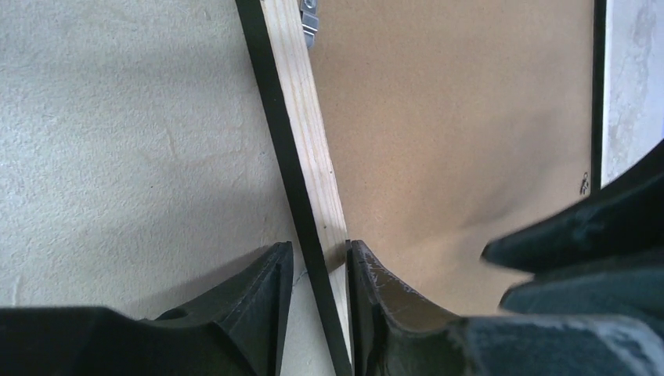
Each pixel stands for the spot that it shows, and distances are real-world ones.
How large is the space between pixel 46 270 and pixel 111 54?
0.073 m

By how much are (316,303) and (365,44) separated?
0.132 m

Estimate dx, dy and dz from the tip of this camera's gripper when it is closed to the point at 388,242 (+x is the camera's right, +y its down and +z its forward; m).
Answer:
(0.037, 0.004, 0.044)

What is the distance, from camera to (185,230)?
12.9 cm

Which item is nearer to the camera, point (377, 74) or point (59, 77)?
point (59, 77)

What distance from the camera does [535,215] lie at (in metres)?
0.293

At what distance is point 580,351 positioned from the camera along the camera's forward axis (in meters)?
0.031

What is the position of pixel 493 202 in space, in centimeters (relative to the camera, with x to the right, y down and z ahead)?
(11.7, 0.8, 25.0)

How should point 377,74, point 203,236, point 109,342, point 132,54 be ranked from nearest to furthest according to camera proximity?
point 109,342
point 132,54
point 203,236
point 377,74

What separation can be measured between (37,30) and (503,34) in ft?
0.823

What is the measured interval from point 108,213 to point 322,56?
0.352ft

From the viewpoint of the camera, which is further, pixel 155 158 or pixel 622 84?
pixel 622 84

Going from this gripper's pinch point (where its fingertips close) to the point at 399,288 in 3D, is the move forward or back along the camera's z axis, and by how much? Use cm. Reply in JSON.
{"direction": "back", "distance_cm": 5.8}

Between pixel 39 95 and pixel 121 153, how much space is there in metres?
0.027

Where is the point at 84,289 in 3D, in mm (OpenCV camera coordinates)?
(-86, 33, 113)

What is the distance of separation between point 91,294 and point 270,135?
87mm

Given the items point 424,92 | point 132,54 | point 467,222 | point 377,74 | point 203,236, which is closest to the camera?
point 132,54

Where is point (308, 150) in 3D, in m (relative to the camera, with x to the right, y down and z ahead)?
(-0.012, -0.018, 0.143)

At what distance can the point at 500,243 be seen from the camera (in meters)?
0.184

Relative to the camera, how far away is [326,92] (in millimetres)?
157

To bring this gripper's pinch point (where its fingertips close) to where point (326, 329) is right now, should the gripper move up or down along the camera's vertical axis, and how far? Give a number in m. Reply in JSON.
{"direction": "down", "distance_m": 0.046}

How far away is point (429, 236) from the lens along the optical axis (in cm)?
21.2

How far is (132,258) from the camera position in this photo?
0.120 meters

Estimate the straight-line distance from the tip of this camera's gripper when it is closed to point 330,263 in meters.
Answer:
0.013

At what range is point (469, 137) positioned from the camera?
0.223 metres

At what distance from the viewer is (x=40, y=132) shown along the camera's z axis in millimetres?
101
